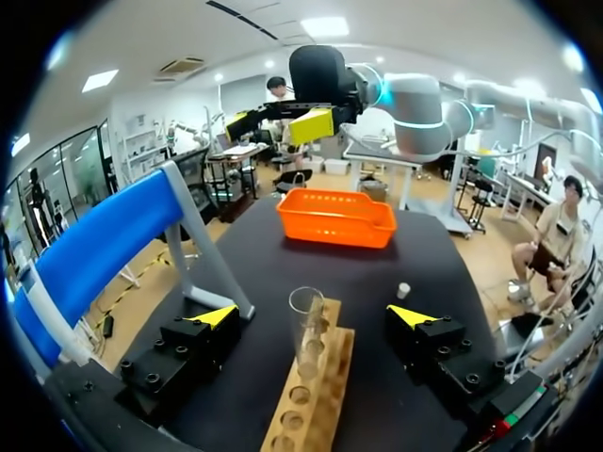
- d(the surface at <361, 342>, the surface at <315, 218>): 29 cm
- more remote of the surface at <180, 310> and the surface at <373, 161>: The surface at <373, 161>
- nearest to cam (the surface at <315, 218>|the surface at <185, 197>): The surface at <185, 197>
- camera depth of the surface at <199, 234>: 24 cm
